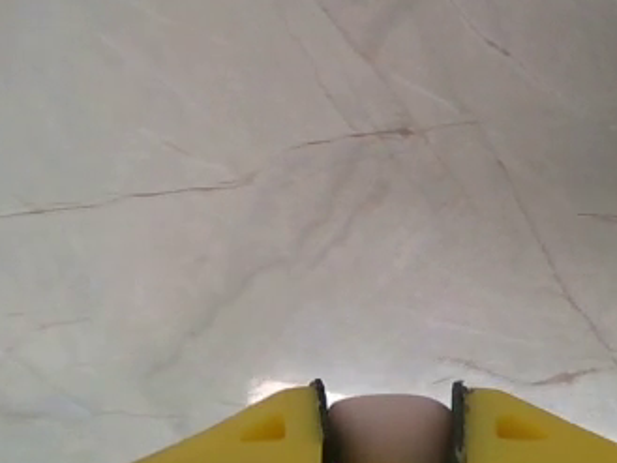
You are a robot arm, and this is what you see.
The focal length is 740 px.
### From where the camera is, is the spot at column 184, row 338 the more distant one compared to the spot at column 441, row 53? Answer yes or no.
yes

### What's the length of the vector from the spot at column 376, row 89 to the spot at column 122, row 396?
0.098 m

### Checking: how far is the spot at column 122, row 396 from my camera right now?
0.184 m

### Using depth, how far is the spot at column 184, row 338 from the spot at column 529, row 375?
0.077 m

### What is the distance between the camera and the spot at column 391, row 120?
0.138 m

### Report the depth value at the spot at column 526, row 332.
0.135 m

